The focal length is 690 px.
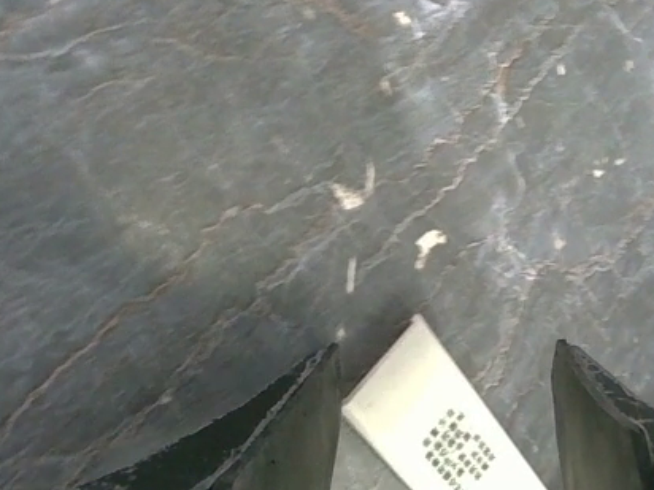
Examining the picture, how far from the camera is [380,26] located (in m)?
0.153

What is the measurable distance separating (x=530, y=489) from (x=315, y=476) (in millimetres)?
98

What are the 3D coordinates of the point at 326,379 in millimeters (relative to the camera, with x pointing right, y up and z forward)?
(0, -26, 130)

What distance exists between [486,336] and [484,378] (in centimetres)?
1.1

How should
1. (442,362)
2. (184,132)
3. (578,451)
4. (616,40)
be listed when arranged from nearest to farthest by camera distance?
(578,451), (184,132), (442,362), (616,40)

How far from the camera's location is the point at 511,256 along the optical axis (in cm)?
17.9

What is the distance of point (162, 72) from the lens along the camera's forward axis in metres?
0.133

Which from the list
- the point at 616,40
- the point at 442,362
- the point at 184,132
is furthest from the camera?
the point at 616,40

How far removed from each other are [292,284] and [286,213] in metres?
0.015

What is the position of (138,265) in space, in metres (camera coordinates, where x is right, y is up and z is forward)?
(-0.034, -0.004, 0.133)

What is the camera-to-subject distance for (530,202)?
180mm

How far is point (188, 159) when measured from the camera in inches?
5.35

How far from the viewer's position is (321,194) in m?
0.150

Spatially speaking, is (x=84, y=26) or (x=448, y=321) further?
(x=448, y=321)

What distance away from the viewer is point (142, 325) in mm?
135

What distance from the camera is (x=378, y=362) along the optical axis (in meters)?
0.160

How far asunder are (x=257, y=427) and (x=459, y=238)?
87 millimetres

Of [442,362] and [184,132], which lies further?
[442,362]

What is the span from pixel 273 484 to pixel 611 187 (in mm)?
148

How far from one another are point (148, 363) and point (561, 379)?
79 mm

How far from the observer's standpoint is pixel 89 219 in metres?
0.129

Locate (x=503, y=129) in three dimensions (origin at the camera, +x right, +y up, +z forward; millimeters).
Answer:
(46, 30, 173)

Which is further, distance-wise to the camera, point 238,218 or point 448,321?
point 448,321
